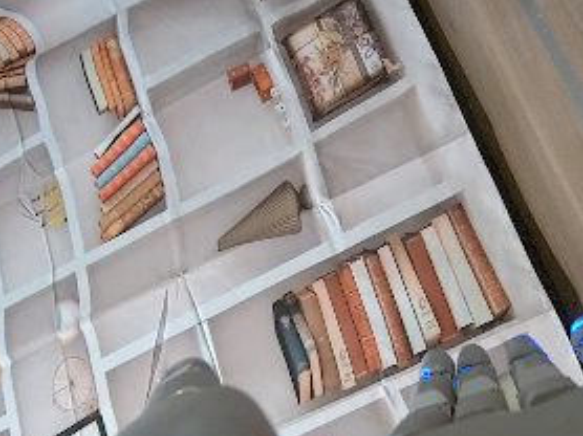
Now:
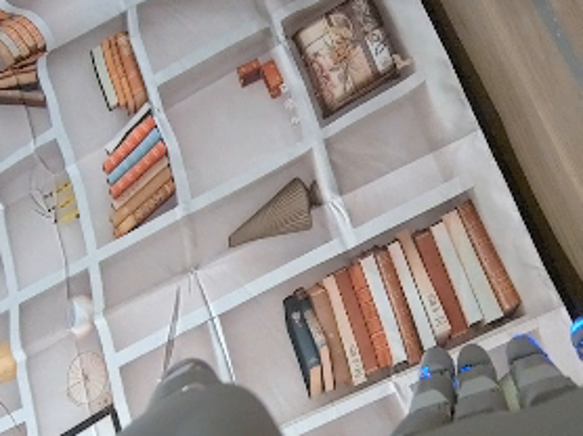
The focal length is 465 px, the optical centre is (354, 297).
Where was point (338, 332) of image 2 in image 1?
[328, 336]
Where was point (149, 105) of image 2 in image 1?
[139, 109]
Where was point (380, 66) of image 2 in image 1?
[370, 70]
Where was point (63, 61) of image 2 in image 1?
[53, 65]
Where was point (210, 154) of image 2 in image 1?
[200, 157]
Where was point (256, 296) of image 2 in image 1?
[245, 300]
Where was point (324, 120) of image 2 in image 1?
[313, 124]
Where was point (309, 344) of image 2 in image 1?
[298, 349]
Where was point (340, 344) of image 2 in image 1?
[329, 349]
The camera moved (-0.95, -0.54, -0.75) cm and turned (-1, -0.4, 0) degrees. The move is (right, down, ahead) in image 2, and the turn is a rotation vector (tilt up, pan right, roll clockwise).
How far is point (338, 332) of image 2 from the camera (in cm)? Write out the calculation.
Same point in image 1: (328, 336)
Lens distortion: small
Corrected for the turn = (328, 336) rotated by (1, 0.4, 0) degrees = (331, 328)
Shift in x = 331 - 338 = -7 px, too small to triangulate
Depth by eye ≈ 55.2 cm
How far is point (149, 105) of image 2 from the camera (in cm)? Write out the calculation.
Same point in image 1: (139, 109)
Lens distortion: small, but non-square pixels can throw off triangulation
Depth by eye ≈ 68.2 cm
